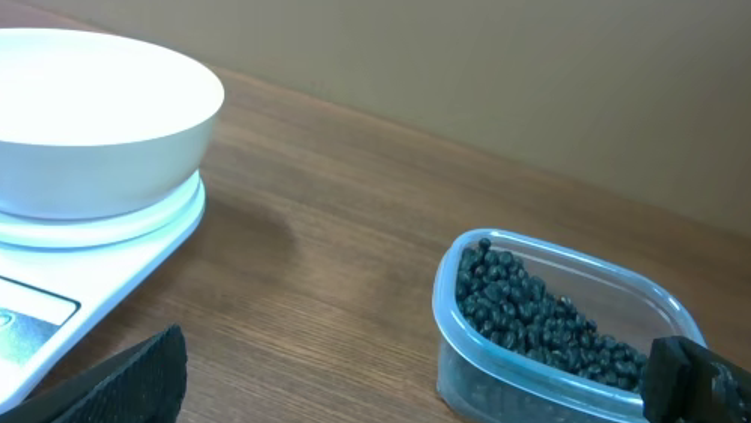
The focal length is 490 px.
> How far forward until the jaws are level with the white bowl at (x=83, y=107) (cm)? No need to be exact.
27 centimeters.
> would 7 centimeters of forward travel leave the gripper short of the scale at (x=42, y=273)
Yes or no?
Yes.
> For the scale, what's the left/right correction for the gripper (cm)? No need to be exact.
Left 21 centimeters.
> Tell me which way, left or right, the TCP should go for the white bowl.
Left.
